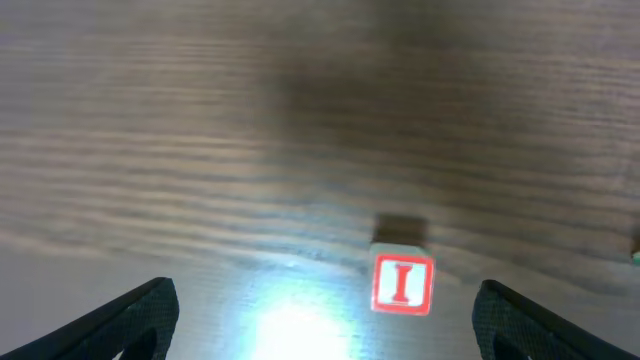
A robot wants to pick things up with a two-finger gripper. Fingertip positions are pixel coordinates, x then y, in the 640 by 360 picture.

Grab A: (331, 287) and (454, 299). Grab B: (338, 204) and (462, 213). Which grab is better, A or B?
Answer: A

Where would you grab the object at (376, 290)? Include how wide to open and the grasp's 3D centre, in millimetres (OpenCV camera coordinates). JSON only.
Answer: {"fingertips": [[348, 268], [439, 274]], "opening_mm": 53, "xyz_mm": [42, 53, 190]}

